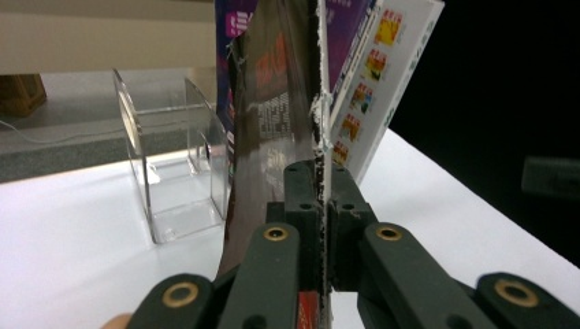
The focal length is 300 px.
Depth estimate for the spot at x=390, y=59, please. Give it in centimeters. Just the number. 28.6
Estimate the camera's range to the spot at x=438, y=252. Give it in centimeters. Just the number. 37.9
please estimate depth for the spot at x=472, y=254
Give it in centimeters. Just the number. 38.9
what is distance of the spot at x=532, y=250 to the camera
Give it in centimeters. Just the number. 41.6
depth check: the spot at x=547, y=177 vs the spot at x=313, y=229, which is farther spot at x=547, y=177
